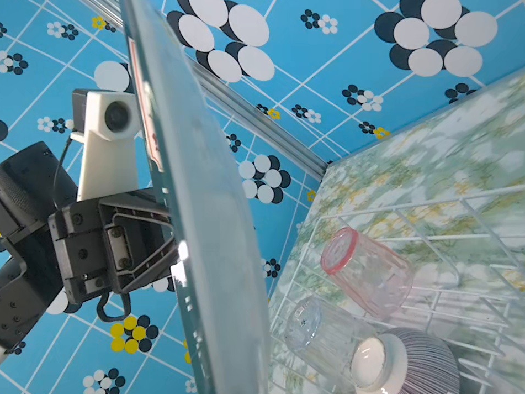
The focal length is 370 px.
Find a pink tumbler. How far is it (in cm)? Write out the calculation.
Position in the image: (366, 269)
Opposite edges: (346, 294), (388, 247)
Size in the image = √((388 - 346)² + (294 - 247)²) = 63 px
True size ≈ 7.5 cm
Distance from the camera = focal length × true size / size in the image = 370 × 7.5 / 63 = 44.0 cm
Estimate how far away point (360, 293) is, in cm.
45.8
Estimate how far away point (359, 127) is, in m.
0.84
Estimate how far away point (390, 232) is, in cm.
59.3
